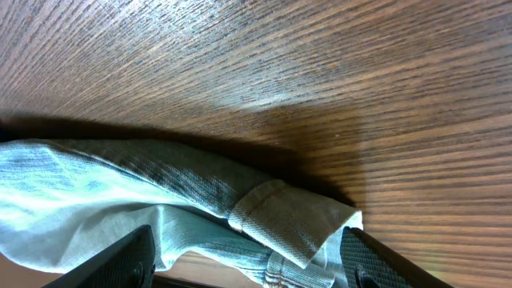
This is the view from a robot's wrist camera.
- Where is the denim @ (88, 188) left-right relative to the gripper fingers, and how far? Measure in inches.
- 4.1 inches left
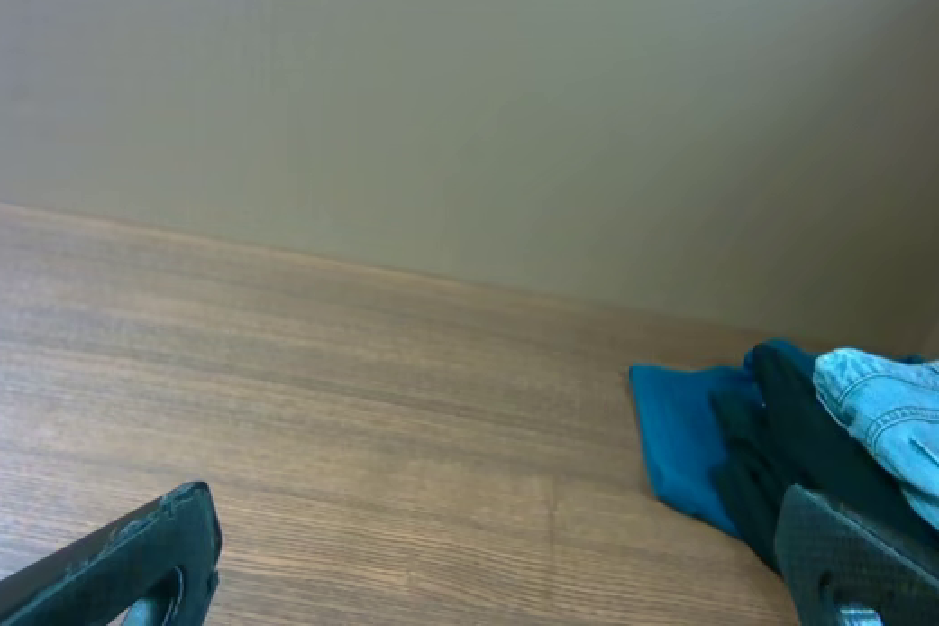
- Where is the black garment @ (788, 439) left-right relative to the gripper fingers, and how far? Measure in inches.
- 7.1 inches right
